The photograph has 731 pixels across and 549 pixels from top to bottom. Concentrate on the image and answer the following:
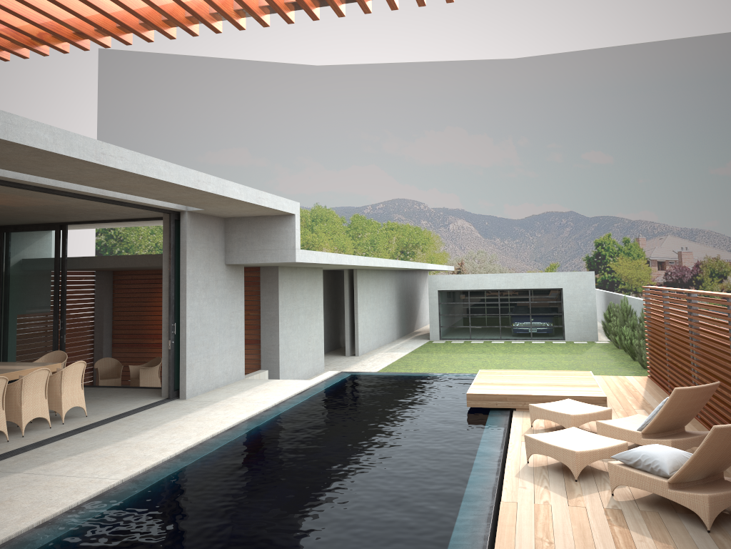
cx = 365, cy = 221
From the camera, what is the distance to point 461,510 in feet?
17.9

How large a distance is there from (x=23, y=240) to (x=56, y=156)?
7845 mm

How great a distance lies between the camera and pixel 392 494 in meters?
5.89

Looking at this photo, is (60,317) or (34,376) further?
(60,317)

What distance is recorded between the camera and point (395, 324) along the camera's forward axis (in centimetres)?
2743

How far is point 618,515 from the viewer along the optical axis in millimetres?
5237

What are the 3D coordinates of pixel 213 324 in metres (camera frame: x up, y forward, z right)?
(-1.93, 11.90, -2.87)

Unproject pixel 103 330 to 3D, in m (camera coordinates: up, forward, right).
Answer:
(-2.79, 16.16, -6.72)

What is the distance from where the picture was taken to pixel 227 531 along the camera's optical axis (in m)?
5.11

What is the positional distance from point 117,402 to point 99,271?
6.53 m

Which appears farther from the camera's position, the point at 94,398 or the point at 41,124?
the point at 94,398

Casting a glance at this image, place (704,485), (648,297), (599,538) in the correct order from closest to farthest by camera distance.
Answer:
(599,538) < (704,485) < (648,297)

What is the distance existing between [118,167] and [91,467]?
10.9 ft

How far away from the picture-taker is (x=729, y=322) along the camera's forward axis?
23.1ft

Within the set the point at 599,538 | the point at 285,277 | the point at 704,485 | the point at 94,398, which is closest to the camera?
the point at 599,538

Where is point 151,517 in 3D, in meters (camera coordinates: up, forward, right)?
(-2.55, 5.44, -1.84)

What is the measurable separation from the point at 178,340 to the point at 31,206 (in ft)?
10.7

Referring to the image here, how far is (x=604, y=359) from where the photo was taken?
19441mm

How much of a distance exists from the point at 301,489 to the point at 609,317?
20678 mm

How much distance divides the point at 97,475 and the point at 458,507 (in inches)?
150

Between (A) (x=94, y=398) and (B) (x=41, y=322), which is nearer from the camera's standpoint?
(A) (x=94, y=398)

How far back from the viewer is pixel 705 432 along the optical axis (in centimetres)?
677

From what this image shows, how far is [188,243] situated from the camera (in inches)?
440
